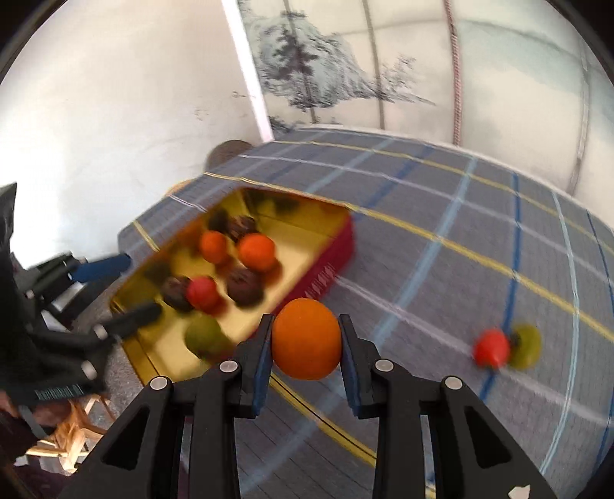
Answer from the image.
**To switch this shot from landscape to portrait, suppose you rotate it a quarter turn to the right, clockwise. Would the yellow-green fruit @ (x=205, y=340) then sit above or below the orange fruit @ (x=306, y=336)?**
above

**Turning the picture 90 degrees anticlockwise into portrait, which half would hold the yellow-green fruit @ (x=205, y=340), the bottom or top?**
bottom

